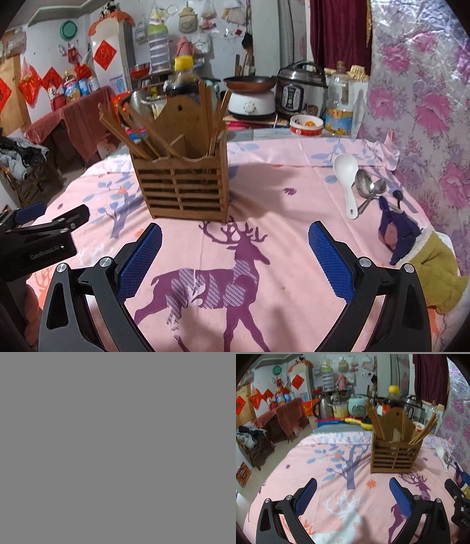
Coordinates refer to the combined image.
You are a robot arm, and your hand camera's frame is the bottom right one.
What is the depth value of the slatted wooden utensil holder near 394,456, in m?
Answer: About 0.234 m
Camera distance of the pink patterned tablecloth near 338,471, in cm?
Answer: About 28.4 cm
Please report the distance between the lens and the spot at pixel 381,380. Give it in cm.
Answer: About 143.4 cm
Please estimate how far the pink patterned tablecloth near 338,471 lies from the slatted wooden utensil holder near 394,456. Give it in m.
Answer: About 0.176 m
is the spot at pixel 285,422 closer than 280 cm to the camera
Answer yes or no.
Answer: Yes
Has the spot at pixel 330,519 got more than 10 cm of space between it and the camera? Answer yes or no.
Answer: Yes
